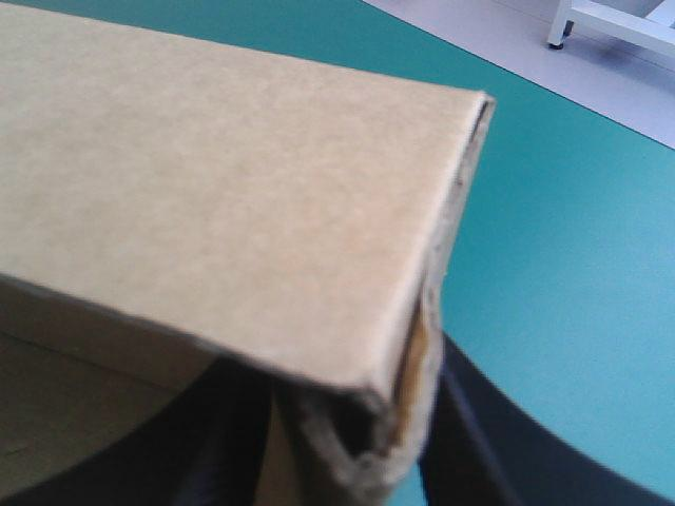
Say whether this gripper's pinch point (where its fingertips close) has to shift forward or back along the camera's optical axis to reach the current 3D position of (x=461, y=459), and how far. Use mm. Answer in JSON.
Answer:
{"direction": "back", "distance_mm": 41}

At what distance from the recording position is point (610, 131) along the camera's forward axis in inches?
13.90

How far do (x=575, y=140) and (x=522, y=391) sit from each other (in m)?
0.184

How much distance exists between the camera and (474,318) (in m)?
0.269

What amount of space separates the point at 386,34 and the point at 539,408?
1.015 feet

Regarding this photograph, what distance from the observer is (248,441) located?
0.096 metres

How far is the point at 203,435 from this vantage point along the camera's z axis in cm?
7.5

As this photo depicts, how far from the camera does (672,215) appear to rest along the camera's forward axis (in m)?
0.308

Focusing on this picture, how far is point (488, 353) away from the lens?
0.845 feet

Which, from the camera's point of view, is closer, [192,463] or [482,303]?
[192,463]

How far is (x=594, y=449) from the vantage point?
8.99 inches

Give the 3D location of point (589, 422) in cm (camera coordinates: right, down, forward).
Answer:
(11.3, 8.7, 23.5)

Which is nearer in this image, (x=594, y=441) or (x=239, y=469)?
(x=239, y=469)

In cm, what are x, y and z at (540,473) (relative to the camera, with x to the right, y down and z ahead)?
(2.6, 3.1, 6.7)

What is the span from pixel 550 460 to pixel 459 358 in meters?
0.033

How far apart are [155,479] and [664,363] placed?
0.862 feet

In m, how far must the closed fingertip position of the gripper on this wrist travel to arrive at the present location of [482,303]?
0.170

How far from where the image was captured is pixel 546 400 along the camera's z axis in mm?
241

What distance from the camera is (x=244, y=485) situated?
9.5 cm

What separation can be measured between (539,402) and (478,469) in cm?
18.9

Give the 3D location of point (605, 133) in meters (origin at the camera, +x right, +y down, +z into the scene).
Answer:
(0.180, -0.064, 0.352)

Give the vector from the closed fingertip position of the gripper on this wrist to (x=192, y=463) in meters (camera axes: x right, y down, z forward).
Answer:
(-0.020, -0.002, -0.054)

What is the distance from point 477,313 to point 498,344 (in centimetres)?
1.9

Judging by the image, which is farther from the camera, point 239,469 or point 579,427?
point 579,427
